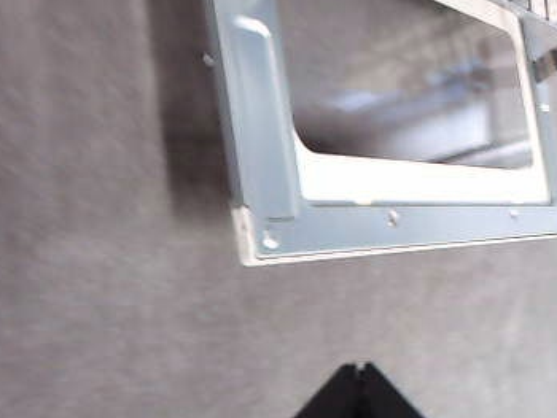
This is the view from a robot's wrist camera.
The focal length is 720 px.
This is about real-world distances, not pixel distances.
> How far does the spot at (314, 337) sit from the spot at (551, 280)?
28.3 cm
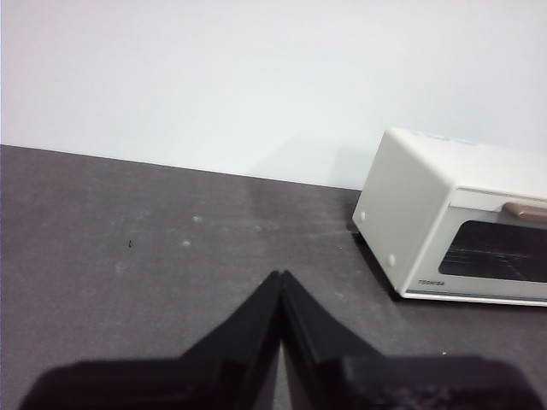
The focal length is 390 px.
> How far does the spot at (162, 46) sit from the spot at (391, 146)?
41.5 cm
